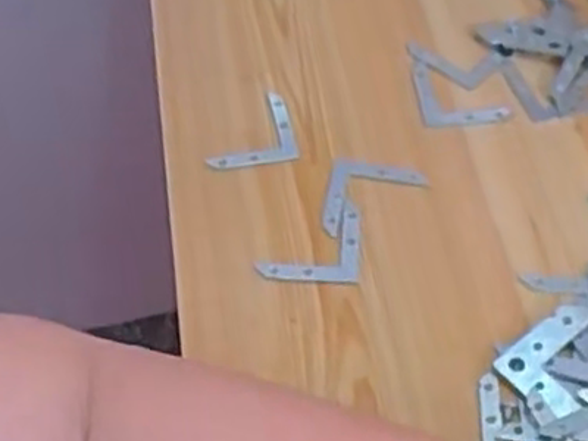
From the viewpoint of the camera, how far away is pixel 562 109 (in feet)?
1.573

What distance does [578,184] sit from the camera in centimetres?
44.6

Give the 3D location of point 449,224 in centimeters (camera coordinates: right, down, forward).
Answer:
(6.8, 0.2, 43.2)

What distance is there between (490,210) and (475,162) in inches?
1.29

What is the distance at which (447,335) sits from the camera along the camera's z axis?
15.85 inches

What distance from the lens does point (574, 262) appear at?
0.419m

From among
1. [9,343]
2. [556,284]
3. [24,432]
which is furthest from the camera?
[556,284]

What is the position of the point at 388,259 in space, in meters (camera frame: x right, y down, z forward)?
(0.041, 0.017, 0.425)

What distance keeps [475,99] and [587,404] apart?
0.586 feet

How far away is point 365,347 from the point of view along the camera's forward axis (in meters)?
0.402

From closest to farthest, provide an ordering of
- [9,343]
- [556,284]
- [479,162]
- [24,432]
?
[24,432] → [9,343] → [556,284] → [479,162]

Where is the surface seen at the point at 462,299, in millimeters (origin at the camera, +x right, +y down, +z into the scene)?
(70, 33, 411)

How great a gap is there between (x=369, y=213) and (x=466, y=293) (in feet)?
0.187

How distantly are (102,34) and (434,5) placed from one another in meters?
0.179

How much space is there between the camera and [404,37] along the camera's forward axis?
519 millimetres

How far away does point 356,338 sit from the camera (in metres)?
0.404

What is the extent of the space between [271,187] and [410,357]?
0.106 metres

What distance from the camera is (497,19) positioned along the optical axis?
1.722 ft

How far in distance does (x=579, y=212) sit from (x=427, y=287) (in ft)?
0.259

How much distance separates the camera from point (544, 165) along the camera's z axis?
45.3cm

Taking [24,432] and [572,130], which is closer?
[24,432]
